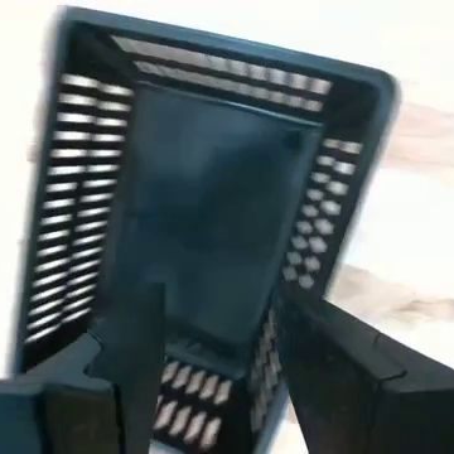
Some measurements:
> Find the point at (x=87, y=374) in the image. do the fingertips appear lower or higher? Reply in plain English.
In the image, the fingertips appear higher than the point at (x=87, y=374).
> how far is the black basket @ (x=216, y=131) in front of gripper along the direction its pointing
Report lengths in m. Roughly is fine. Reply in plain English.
Looking down the gripper's axis, the fingertips are behind the black basket @ (x=216, y=131) by 0.10 m.
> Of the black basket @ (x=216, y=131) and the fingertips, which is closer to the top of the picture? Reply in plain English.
The black basket @ (x=216, y=131) is closer to the top edge than the fingertips.
